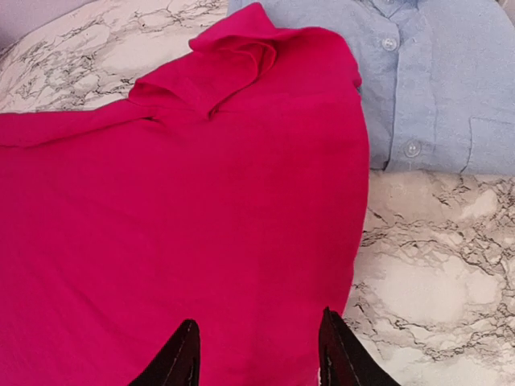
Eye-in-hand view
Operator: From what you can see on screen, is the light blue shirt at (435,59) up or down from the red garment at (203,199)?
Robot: up
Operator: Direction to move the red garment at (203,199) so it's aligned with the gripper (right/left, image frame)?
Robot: right
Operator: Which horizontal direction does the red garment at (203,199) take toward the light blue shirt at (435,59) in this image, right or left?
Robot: right
